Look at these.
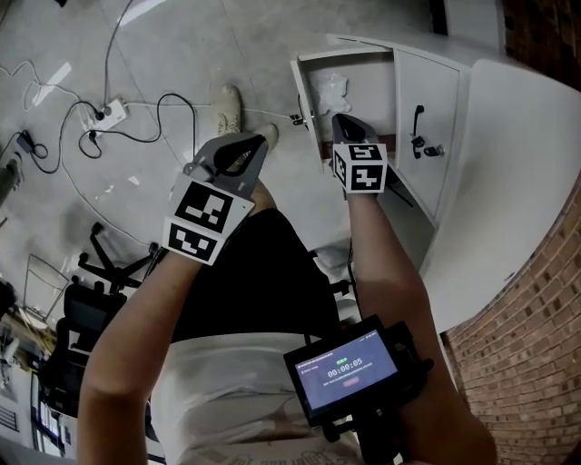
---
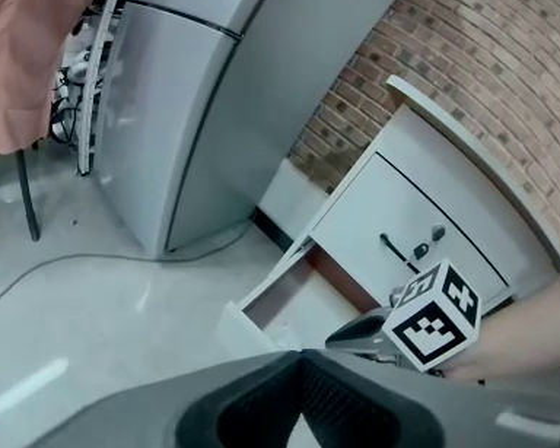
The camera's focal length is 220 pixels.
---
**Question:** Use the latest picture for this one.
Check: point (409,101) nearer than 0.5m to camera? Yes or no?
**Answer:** yes

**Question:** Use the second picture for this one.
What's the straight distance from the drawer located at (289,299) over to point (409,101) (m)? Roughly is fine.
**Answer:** 0.44m

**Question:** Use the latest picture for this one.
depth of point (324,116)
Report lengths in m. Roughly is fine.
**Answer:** 0.88m

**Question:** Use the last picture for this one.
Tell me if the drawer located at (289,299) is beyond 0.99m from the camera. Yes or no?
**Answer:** no

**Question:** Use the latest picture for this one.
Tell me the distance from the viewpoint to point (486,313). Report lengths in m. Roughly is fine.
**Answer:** 0.26m

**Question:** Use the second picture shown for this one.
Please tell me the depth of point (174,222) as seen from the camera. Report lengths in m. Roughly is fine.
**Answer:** 0.66m

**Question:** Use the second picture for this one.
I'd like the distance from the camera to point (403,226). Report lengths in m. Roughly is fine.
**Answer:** 0.32m

